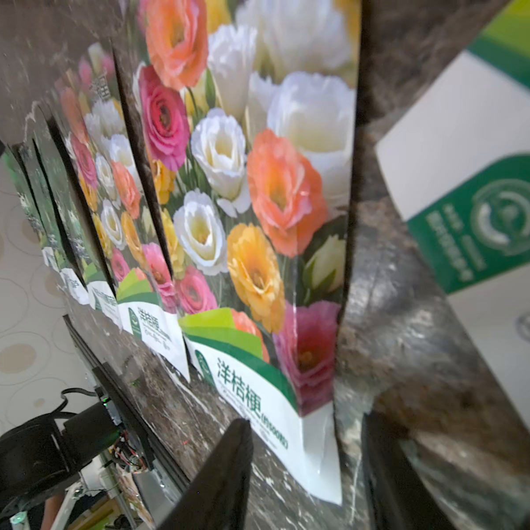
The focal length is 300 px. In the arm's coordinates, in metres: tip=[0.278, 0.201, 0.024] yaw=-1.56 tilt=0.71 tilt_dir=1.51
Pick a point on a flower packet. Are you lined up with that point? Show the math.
Flower packet: at (84, 94)
Where the gripper would land if lowered straight down: (328, 409)
Error right in the image: about -0.167 m
Error up in the image: about 0.098 m
Image right, in the arm's axes = (cos(yaw), sin(yaw)) = (cos(-1.56), sin(-1.56)) = (0.011, -1.000)
Image up, in the arm's axes = (-sin(yaw), cos(yaw)) = (1.000, 0.011)
Move = error right * image right + error up * image up = -0.167 * (0.011, -1.000) + 0.098 * (1.000, 0.011) = (0.096, 0.168) m
Goal = tip + move = (0.278, 0.201) + (0.096, 0.168) = (0.374, 0.369) m
Distance to move = sqrt(0.096^2 + 0.168^2) = 0.193 m
Lined up (within 0.02 m)? 0.193 >= 0.02, so no
